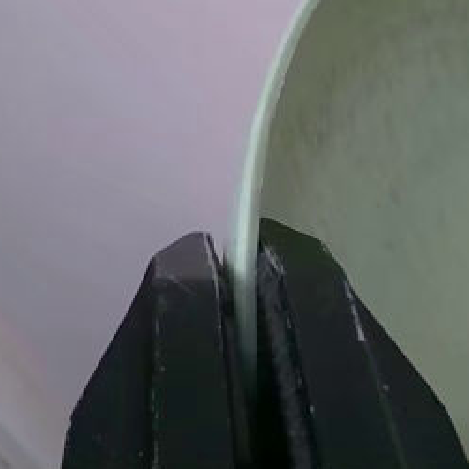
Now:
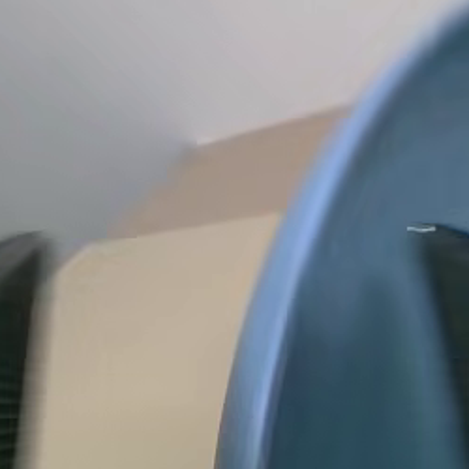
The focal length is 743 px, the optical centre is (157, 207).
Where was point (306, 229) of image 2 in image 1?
moved
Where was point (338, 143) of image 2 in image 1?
moved
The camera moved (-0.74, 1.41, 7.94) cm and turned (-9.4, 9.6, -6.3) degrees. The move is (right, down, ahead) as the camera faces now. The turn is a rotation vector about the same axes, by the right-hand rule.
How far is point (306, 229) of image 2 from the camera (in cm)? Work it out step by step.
Match in image 1: it moved, so can't triangulate
Depth by eye ≈ 9.2 cm
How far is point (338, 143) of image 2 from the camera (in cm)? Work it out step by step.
Match in image 1: it moved, so can't triangulate
Depth by eye ≈ 9.3 cm
